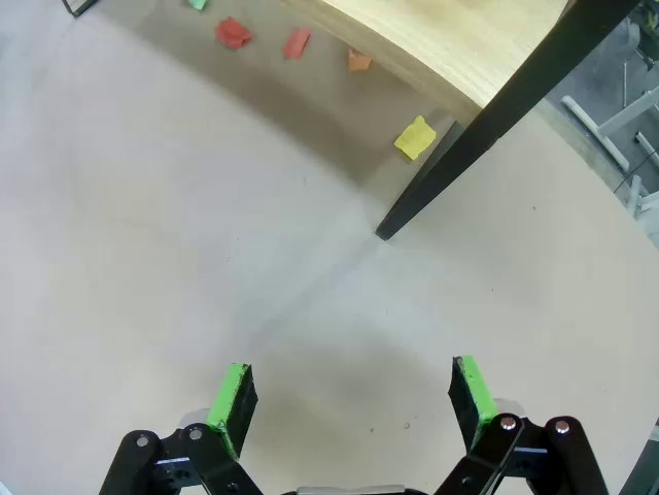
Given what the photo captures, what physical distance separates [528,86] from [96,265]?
0.283m

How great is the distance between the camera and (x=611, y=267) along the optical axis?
0.950 ft

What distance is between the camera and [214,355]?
24.1 cm

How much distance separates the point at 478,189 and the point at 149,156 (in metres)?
0.264

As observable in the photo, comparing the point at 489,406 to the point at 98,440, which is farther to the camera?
the point at 98,440

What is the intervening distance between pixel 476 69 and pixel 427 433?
23.9 centimetres

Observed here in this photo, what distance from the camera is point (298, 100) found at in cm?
28.1

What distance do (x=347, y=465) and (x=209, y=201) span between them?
21.5 cm

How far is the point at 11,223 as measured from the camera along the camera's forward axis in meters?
0.237

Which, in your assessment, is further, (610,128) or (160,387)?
(610,128)

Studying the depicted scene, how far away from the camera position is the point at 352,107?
11.19 inches

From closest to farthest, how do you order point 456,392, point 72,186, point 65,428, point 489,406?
1. point 489,406
2. point 456,392
3. point 65,428
4. point 72,186

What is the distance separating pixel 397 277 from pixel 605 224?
0.234 meters

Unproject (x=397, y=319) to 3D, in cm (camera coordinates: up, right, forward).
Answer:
(-4.5, 5.0, 25.9)

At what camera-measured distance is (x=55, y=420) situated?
0.710ft

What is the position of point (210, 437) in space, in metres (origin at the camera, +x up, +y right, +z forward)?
(-0.050, -0.033, 0.091)

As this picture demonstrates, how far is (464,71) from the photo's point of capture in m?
0.113

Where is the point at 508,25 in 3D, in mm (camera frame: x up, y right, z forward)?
(96, 75, 121)

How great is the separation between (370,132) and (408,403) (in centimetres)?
20.8

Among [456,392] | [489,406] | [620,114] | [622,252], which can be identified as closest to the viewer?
[489,406]

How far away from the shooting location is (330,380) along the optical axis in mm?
247

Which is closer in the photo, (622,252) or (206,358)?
(206,358)

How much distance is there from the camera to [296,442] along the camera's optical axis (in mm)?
237
